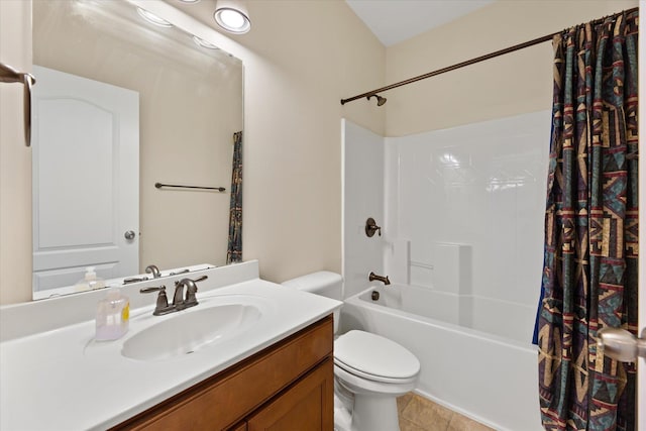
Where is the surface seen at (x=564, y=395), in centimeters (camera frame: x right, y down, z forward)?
(100, 74, 109)

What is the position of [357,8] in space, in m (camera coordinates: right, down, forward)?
(0.27, -1.61, 2.05)

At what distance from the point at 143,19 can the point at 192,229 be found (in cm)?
83

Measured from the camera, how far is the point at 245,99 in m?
1.31

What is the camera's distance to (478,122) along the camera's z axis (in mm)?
2066

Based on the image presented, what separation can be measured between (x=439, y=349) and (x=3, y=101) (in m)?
2.09

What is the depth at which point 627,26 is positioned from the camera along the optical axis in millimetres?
1064

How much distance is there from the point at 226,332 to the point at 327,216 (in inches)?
40.8

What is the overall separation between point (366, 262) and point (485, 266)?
0.90 metres

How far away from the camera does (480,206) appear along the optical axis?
2.05 meters

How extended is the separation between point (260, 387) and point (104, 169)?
877 mm

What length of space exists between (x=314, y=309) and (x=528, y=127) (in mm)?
1994

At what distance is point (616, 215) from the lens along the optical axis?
1016 mm

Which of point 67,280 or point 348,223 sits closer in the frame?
point 67,280

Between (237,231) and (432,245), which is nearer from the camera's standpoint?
(237,231)

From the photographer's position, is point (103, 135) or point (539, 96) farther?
point (539, 96)

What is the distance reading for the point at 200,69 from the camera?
117 centimetres

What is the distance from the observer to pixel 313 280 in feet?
5.08

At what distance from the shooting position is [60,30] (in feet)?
2.71

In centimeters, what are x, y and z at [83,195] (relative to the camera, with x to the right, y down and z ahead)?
(-78, -7, 86)

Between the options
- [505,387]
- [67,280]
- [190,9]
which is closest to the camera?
[67,280]

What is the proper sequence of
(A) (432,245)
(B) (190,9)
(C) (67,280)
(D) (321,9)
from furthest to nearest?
1. (A) (432,245)
2. (D) (321,9)
3. (B) (190,9)
4. (C) (67,280)

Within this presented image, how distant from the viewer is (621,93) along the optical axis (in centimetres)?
104
